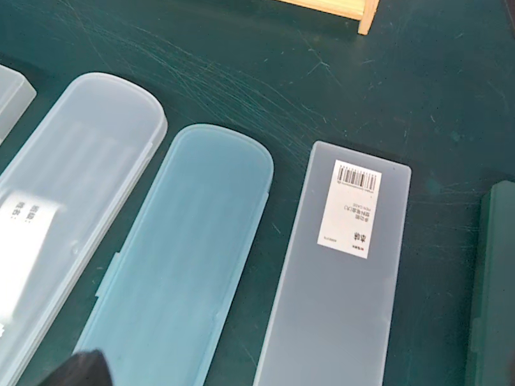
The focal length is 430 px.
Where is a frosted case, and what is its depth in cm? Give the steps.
Position in the image: (336, 306)
Edge pixels: (264, 339), (384, 369)
Size in the image = √((384 - 264)² + (369 - 339)²) = 124 px
True size ≈ 7.3 cm
Distance = focal length × true size / size in the image = 430 × 7.3 / 124 = 25.3 cm
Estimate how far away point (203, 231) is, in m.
0.29
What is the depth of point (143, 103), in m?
0.33
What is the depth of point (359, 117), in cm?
34.9
